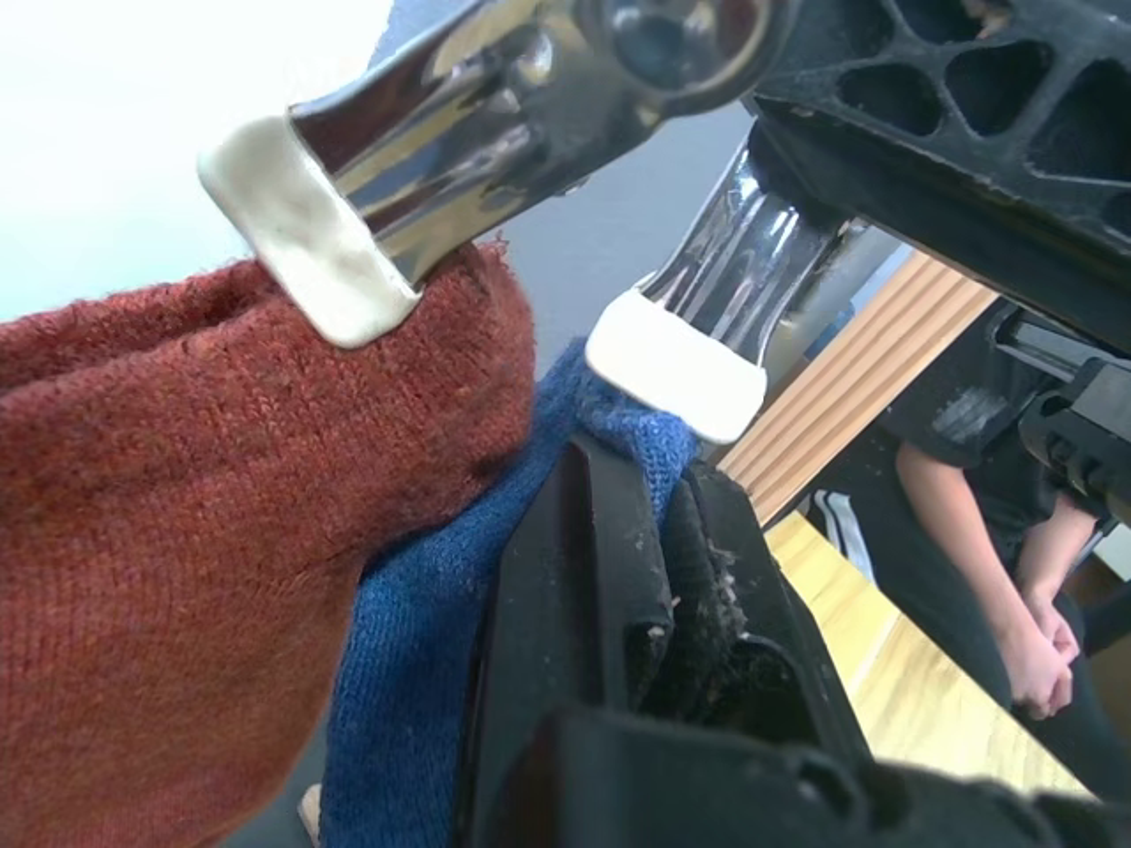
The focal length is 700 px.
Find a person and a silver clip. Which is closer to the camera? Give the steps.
Person: pixel (999, 513), depth ≈ 98.4 cm
Silver clip: pixel (681, 354), depth ≈ 8.3 cm
Depths: 8.3 < 98.4
Closer to the camera: silver clip
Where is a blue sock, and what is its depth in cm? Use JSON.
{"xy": [416, 691], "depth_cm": 8.3}
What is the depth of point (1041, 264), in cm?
6.5
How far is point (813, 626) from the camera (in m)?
0.069
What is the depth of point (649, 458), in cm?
7.9
